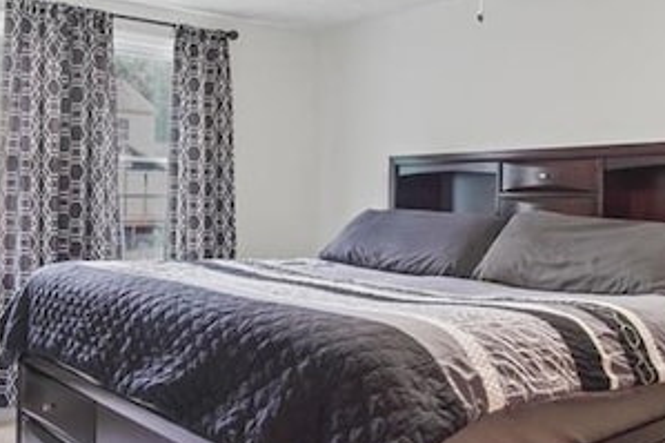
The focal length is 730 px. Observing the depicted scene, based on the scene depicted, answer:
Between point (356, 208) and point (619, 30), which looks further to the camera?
point (356, 208)

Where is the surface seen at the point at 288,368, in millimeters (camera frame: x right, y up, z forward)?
(-105, -334, 1682)

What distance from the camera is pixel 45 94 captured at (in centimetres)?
386

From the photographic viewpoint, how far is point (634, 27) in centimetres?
351

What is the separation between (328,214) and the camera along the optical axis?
5.14 m

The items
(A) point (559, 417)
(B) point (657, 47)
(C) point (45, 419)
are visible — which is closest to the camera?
(A) point (559, 417)

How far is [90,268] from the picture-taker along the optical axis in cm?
279

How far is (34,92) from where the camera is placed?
382cm

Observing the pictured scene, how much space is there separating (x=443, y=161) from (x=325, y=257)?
0.90 meters

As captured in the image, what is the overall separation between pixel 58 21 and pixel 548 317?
10.2 feet

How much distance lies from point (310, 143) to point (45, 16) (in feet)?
6.60

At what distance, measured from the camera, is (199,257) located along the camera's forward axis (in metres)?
4.51

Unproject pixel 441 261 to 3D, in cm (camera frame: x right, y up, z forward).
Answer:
(48, -18, 334)

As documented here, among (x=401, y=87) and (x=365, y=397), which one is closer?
(x=365, y=397)

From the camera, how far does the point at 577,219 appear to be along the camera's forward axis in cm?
314

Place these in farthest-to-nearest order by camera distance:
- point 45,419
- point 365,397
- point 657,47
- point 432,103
point 432,103
point 657,47
point 45,419
point 365,397

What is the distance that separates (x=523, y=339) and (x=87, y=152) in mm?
2936

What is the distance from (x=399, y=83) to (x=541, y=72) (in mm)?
1007

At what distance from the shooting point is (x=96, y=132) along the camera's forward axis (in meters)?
4.06

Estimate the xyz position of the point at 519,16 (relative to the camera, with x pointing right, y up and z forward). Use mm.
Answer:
(993, 1099, 3965)

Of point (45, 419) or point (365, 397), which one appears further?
point (45, 419)

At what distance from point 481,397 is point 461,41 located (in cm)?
302

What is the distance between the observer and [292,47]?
5060 mm
